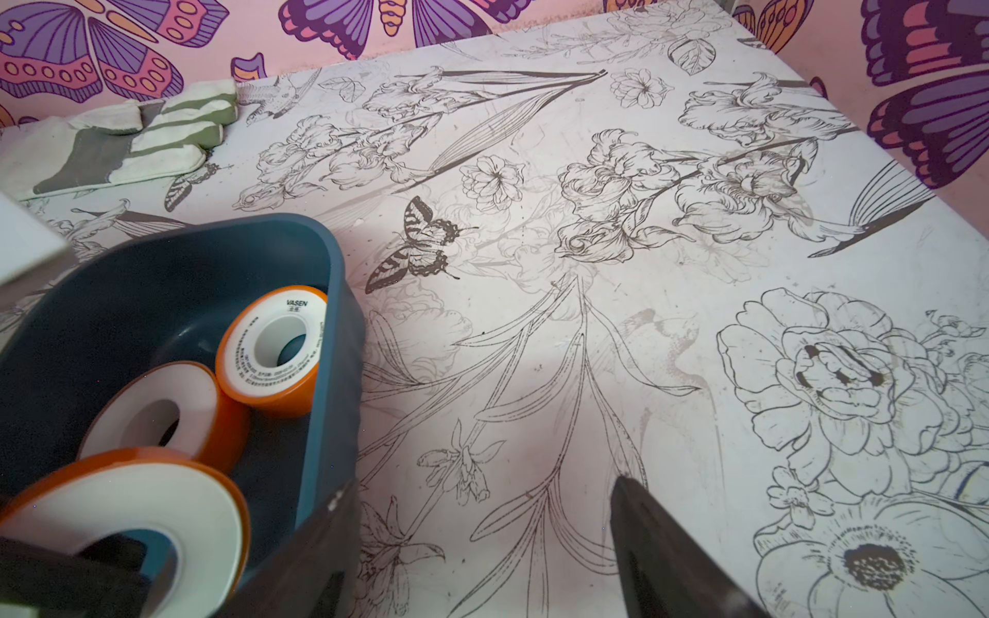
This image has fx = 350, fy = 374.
Input: I'm trying to aim at the box at 160,268 — tell me the sideways and up/down shift.
Output: 19.8 cm to the left, then 1.2 cm up
